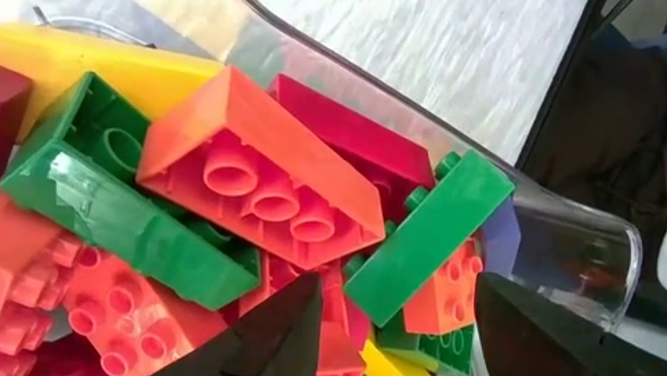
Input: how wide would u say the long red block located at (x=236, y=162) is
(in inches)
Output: I'd put it at 1.4 in.
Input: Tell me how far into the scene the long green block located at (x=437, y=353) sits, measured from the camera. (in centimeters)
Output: Depth: 21.6 cm.
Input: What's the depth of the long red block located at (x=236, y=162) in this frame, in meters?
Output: Approximately 0.106 m.
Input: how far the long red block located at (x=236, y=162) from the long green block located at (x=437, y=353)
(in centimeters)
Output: They're about 15.3 cm apart.
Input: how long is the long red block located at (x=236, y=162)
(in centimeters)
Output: Looks like 6.5 cm.
